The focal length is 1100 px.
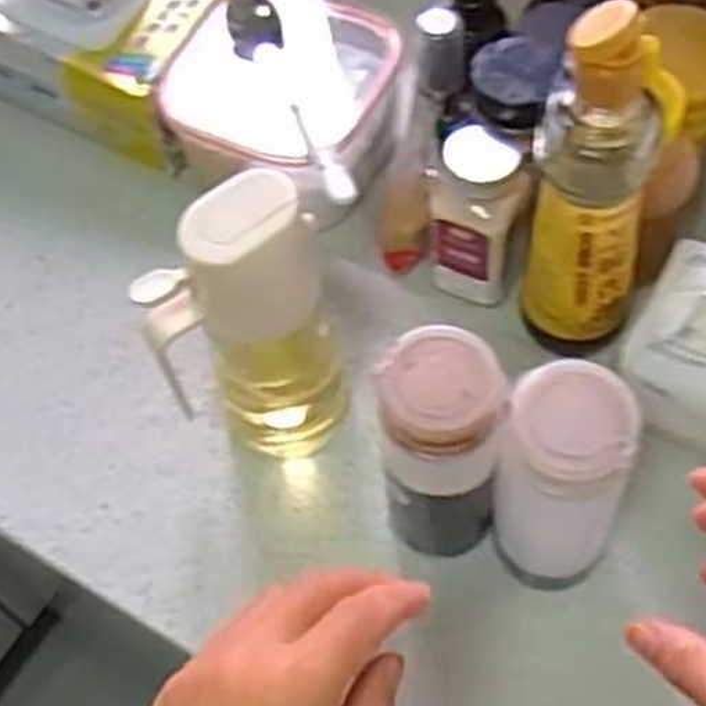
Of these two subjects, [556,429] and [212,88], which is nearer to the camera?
[556,429]

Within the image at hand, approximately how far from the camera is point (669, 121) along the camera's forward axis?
0.578 m

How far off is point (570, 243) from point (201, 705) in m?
0.330

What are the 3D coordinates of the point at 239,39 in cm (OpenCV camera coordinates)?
(-7.3, -20.0, 69.4)

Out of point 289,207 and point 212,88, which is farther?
point 212,88

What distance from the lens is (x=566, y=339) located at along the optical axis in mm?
652

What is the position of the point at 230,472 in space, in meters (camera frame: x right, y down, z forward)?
(-0.073, 0.071, 0.663)

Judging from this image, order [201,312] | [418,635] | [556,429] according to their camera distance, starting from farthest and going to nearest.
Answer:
1. [418,635]
2. [201,312]
3. [556,429]

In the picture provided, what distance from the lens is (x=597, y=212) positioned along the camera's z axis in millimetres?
566

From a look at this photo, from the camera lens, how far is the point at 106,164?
0.788m

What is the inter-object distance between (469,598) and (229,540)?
0.466 ft

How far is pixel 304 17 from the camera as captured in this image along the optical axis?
2.296 ft

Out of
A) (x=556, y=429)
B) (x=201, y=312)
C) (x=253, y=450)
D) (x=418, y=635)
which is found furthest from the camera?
(x=253, y=450)

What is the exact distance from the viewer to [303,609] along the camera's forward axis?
0.378 metres

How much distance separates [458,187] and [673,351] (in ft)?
0.495

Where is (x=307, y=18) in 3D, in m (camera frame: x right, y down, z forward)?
(-0.029, -0.215, 0.699)

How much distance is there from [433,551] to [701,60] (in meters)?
0.318

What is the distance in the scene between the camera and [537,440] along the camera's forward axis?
48.0 centimetres

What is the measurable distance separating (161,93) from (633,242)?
307 millimetres

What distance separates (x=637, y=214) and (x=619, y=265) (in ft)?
0.099

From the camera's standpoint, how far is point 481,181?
2.034 feet

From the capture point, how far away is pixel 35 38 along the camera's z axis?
0.731 meters

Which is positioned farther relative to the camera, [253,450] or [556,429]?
[253,450]
